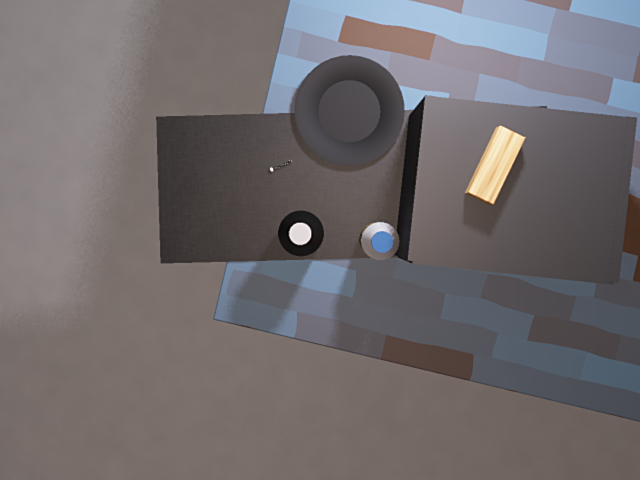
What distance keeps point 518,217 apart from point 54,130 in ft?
4.949

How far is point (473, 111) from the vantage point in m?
1.292

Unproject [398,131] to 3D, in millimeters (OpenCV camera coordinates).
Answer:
(120, -166, 1517)

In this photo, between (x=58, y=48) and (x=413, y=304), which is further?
(x=58, y=48)

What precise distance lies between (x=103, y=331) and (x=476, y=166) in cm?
143.2

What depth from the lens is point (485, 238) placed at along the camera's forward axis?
1.294 meters

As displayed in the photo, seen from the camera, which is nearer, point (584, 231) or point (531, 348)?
point (584, 231)

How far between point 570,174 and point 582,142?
0.146 ft

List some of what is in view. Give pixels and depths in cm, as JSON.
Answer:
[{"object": "plate", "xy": [349, 110], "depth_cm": 152.6}]

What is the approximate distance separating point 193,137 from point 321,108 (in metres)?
0.203

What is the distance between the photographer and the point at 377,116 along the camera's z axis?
1526 mm

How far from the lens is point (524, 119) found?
1292mm

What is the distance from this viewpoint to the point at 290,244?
1.393 metres

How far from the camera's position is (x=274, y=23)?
2.460m

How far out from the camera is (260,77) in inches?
96.95

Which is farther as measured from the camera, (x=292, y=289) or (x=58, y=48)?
(x=58, y=48)

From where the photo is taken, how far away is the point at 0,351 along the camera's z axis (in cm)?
247.3

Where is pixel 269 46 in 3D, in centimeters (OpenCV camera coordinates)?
(-12.5, -48.1, 246.1)
